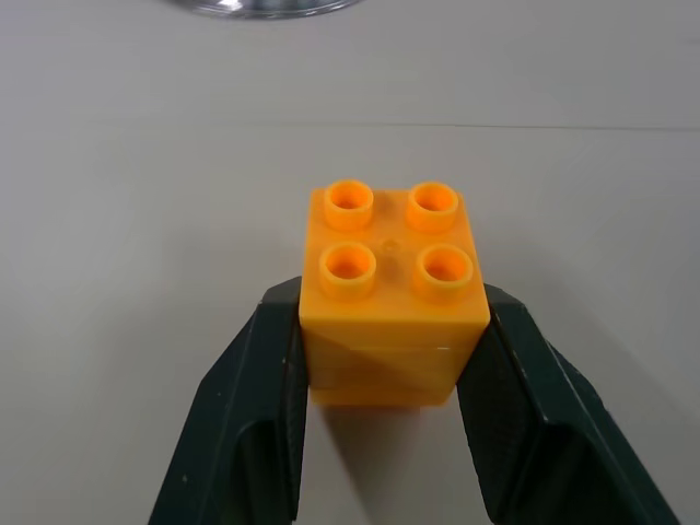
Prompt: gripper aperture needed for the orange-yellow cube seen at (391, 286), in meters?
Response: Best guess: 0.031 m.

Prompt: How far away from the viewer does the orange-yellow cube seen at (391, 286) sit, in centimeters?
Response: 7.3 cm, roughly.

